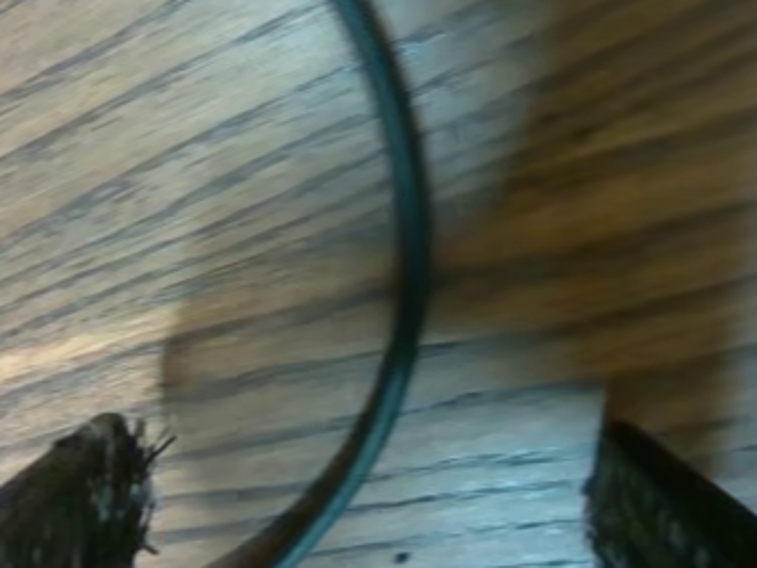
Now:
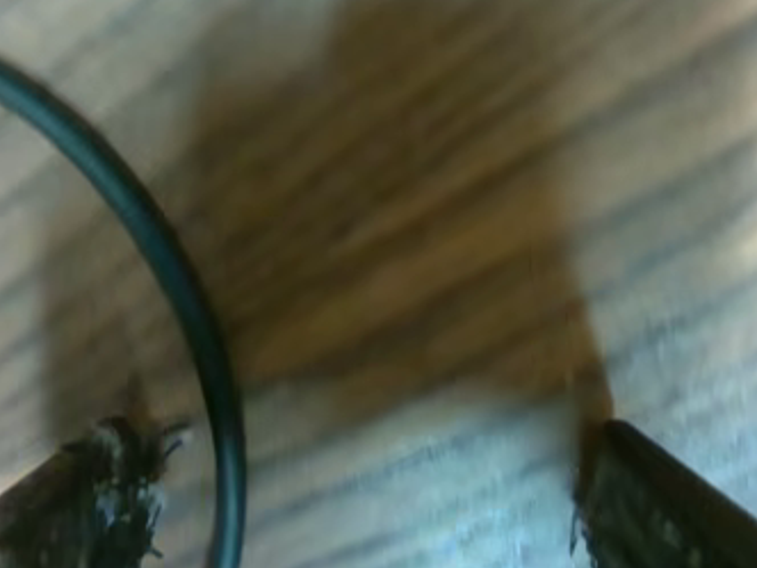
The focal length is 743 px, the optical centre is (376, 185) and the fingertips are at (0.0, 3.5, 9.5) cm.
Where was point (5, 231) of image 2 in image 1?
[242, 62]
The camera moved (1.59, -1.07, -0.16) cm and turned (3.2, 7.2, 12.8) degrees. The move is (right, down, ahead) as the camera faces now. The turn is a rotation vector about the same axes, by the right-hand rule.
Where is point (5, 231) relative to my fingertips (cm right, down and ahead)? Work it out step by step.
Same point in image 1: (242, 62)
Lens distortion: small
With the camera's turn undone = (242, 62) rotated by (-3.2, -7.2, -12.8) degrees = (125, 145)
Parallax in x = 125 - 5 = 120 px
Pixels from centre = 125 - 376 = -251 px
Depth = (focal length * move right - pixels from centre * move ahead) / parallax = (743 * 1.59 - (-251) * (-0.16)) / 120 = (1181.37 - 40.16) / 120 = 1141.21 / 120 = 9.5 cm
Right of the camera = (x - centre x) * depth / focal length = (5 - 376) * 9.5 / 743 = -4.7 cm
Down from the camera = (y - centre y) * depth / focal length = (231 - 185) * 9.5 / 743 = 0.6 cm
Offset = (right, down, depth) - fingertips = (-4.7, 0.6, 9.5) - (0.0, 3.5, 9.5) = (-4.7, -2.9, 0.0) cm
Between the fingers? no
